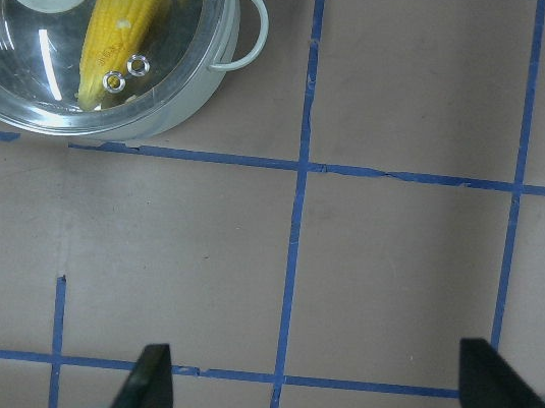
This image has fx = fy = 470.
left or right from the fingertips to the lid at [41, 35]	Left
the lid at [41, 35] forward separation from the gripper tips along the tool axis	11in
